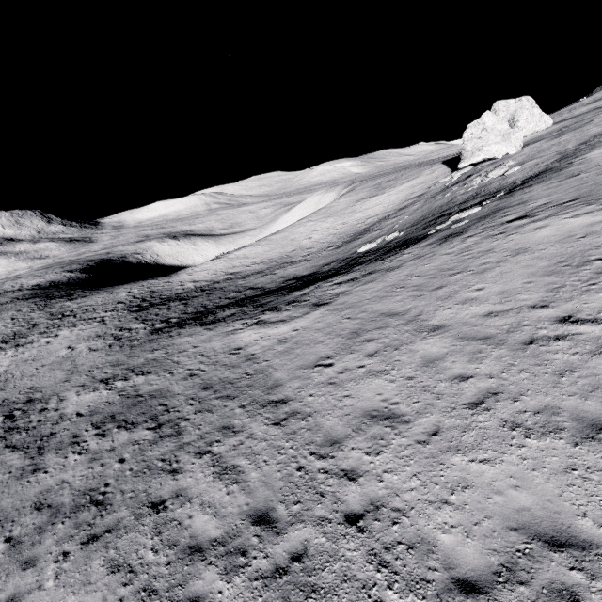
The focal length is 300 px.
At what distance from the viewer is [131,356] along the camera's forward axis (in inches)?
867

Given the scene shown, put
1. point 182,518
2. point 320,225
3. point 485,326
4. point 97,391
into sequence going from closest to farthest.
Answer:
1. point 182,518
2. point 485,326
3. point 97,391
4. point 320,225

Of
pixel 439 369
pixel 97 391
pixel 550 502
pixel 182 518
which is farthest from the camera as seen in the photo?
pixel 97 391

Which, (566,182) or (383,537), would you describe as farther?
(566,182)

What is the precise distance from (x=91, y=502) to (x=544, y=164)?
36.8m

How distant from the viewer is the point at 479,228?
17953 mm

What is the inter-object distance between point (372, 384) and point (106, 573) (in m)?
8.50

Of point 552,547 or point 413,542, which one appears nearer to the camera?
point 552,547

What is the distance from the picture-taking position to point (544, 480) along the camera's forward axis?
19.0 ft

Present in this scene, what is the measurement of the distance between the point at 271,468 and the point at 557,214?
56.5 feet

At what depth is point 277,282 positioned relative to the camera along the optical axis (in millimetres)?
32062

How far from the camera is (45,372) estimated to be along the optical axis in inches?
949

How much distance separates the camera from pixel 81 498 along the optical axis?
9.99 meters

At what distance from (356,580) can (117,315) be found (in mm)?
39755

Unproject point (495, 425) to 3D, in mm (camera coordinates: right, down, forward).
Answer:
(4580, 2939, 7098)

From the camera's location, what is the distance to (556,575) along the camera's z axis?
4660 mm

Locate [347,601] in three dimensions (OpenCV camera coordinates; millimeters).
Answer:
(822, 5304, 5312)

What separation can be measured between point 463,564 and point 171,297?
135 feet

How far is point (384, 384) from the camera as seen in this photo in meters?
9.75

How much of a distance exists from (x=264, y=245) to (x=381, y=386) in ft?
164

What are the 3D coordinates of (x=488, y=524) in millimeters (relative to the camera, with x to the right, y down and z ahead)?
(3446, 4102, 5527)

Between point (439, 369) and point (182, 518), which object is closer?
point (182, 518)

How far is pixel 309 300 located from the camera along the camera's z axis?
20.3 meters
